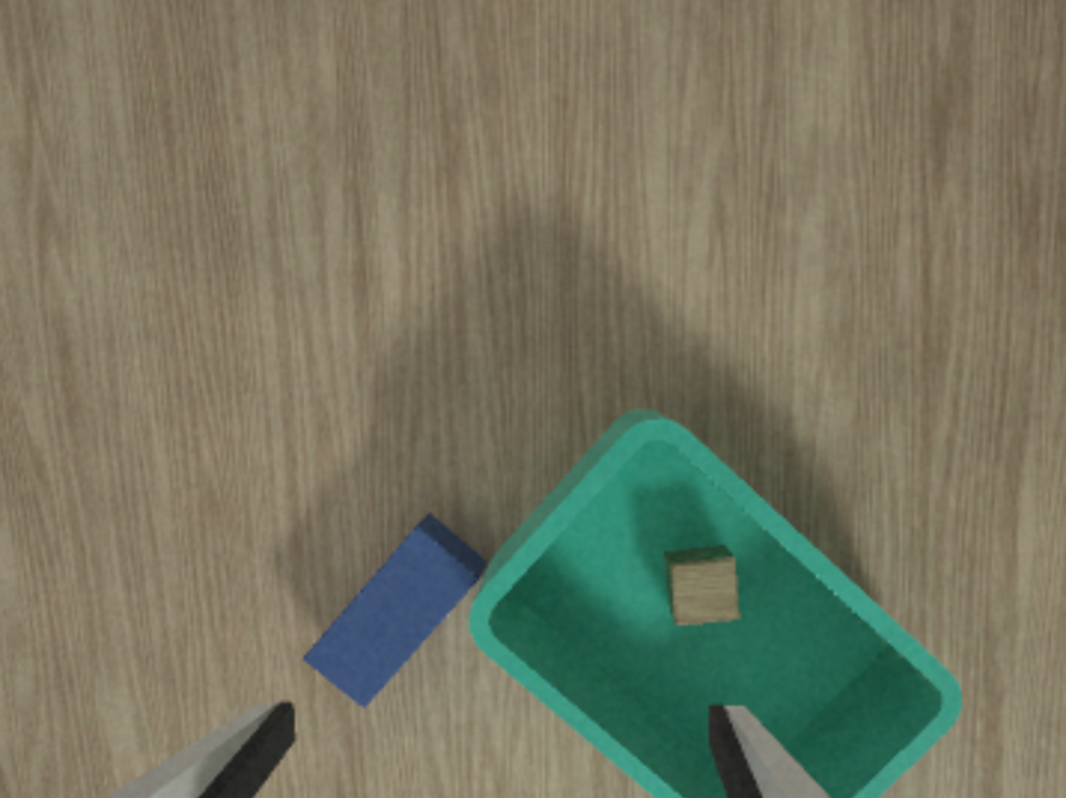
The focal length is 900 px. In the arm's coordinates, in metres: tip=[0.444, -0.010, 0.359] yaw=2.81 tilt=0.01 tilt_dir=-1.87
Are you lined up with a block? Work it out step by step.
Block: pixel (701, 585)
Where the gripper would land: (552, 476)
Gap right in the picture ≈ 0.063 m
Gap up in the picture ≈ -0.041 m
Picture right, in the arm's axes = (cos(yaw), sin(yaw)) = (cos(2.81), sin(2.81)) = (-0.946, 0.326)
Picture up, in the arm's axes = (-sin(yaw), cos(yaw)) = (-0.326, -0.946)
Move = gap right × picture right + gap up × picture up = 0.063 × (-0.946, 0.326) + (-0.041) × (-0.326, -0.946) = (-0.046, 0.059) m
New position = tip + move = (0.444, -0.010) + (-0.046, 0.059) = (0.398, 0.049) m
Distance to move = √((-0.046)² + 0.059²) = 0.075 m
Lined up (within 0.02 m)? 0.075 ≥ 0.02, so no
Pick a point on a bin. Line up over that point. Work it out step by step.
Bin: pixel (665, 674)
Where the gripper would land: (552, 476)
Gap right in the picture ≈ 0.051 m
Gap up in the picture ≈ -0.089 m
Picture right, in the arm's axes = (cos(yaw), sin(yaw)) = (cos(2.81), sin(2.81)) = (-0.946, 0.326)
Picture up, in the arm's axes = (-sin(yaw), cos(yaw)) = (-0.326, -0.946)
Move = gap right × picture right + gap up × picture up = 0.051 × (-0.946, 0.326) + (-0.089) × (-0.326, -0.946) = (-0.019, 0.101) m
New position = tip + move = (0.444, -0.010) + (-0.019, 0.101) = (0.425, 0.091) m
Distance to move = √((-0.019)² + 0.101²) = 0.103 m
Lined up before moving (within 0.02 m)? 0.103 ≥ 0.02, so no
